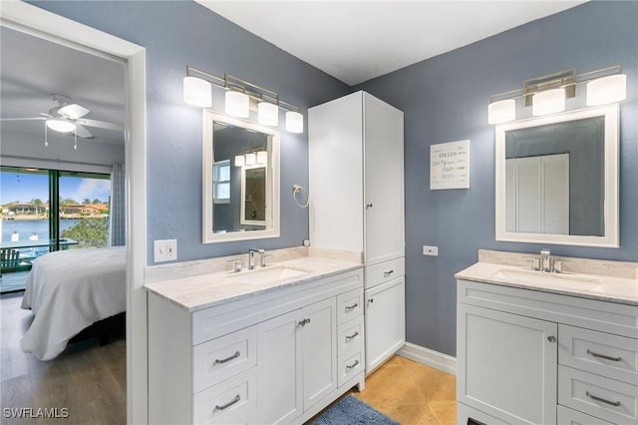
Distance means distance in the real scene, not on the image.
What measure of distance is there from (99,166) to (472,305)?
2.37 metres

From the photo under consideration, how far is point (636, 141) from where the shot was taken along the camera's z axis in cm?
171

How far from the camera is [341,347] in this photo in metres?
1.96

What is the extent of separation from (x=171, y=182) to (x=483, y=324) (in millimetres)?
2011

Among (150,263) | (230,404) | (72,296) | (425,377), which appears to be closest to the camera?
(230,404)

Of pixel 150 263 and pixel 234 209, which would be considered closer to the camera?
pixel 150 263

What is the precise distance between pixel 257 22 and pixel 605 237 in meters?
2.63

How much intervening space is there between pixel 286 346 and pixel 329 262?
75cm

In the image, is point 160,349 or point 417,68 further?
point 417,68

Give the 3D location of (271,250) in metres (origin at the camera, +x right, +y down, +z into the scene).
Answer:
(-0.36, 0.29, 2.25)

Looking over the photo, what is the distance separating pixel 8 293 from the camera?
159 cm

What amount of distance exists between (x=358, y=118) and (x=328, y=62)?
2.39ft

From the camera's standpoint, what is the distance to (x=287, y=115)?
7.38 feet

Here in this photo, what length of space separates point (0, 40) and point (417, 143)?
8.82ft

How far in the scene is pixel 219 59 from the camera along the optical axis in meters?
1.95

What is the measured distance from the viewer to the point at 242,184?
2102 millimetres

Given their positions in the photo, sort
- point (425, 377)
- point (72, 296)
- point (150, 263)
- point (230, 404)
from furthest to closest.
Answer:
point (425, 377) > point (72, 296) > point (150, 263) > point (230, 404)

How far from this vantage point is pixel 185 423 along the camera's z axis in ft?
4.19

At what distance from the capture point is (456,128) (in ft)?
7.72

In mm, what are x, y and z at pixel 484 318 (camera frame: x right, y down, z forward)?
(975, 624, 1724)

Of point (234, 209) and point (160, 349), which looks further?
point (234, 209)

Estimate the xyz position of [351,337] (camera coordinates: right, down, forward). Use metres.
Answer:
(0.23, 0.87, 2.05)

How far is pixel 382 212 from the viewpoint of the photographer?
7.80 feet
